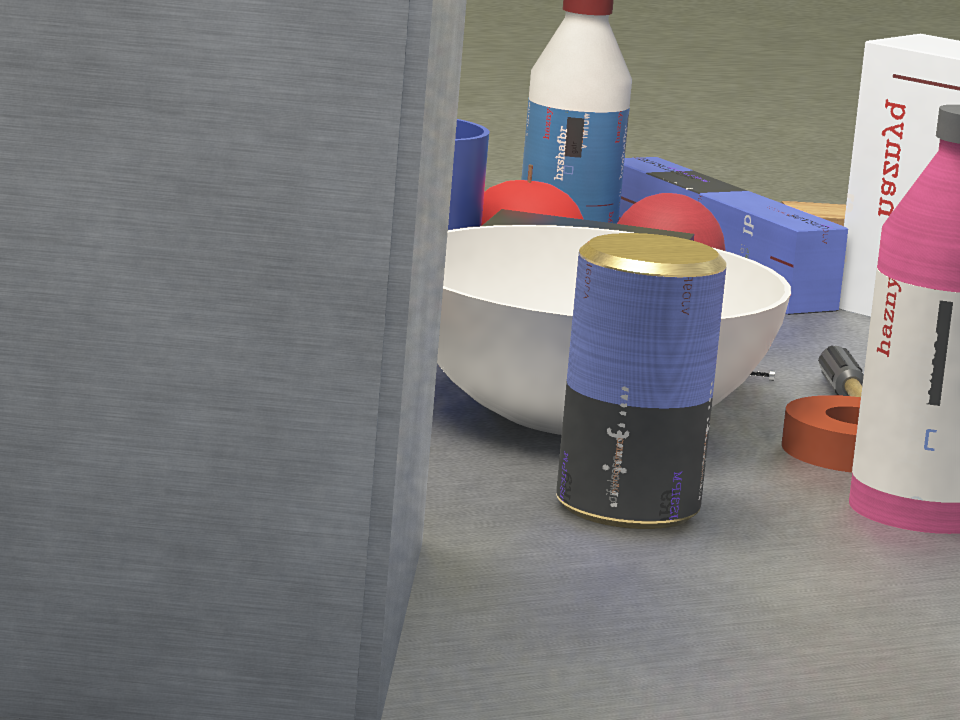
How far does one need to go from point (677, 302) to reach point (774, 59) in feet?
4.633

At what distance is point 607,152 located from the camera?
1765 millimetres

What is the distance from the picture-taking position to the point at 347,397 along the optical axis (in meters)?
1.014

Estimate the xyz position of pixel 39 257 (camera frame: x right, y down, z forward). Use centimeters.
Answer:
(-15.0, -3.5, 100.7)

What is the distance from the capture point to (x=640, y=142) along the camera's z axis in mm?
2221

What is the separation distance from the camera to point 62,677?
1046mm

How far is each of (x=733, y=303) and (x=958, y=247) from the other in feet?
0.748

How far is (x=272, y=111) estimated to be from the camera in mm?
990

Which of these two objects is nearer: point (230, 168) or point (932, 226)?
point (230, 168)

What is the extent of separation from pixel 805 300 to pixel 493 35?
985mm

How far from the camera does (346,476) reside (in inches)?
40.21

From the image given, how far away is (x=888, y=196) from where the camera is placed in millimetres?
1721

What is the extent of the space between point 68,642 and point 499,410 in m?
0.439

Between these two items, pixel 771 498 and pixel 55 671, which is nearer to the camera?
pixel 55 671

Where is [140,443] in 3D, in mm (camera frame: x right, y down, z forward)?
(-117, 29, 1022)

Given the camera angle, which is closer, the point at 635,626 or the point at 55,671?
the point at 55,671

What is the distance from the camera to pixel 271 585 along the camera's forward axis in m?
1.033
